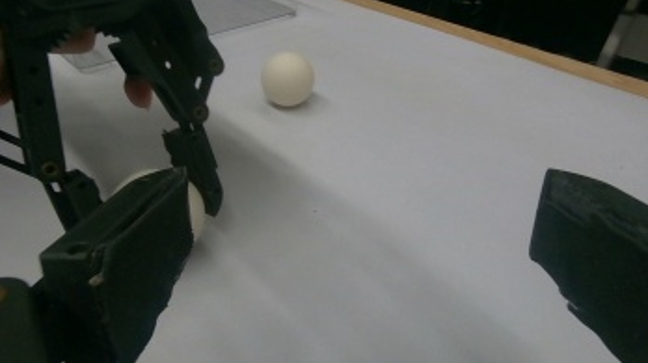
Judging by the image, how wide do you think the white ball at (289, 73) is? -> 0.04 m.
